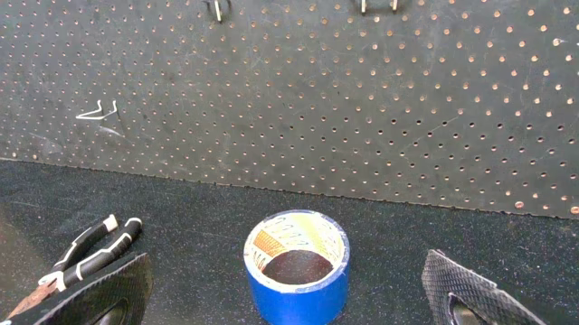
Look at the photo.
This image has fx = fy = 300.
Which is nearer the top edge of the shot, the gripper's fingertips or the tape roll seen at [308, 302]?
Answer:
the gripper's fingertips
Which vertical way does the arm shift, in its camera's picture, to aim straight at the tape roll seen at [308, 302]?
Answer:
down
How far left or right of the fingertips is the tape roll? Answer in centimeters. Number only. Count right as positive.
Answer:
1.4
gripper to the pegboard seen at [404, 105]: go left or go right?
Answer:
right
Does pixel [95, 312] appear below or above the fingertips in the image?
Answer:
below
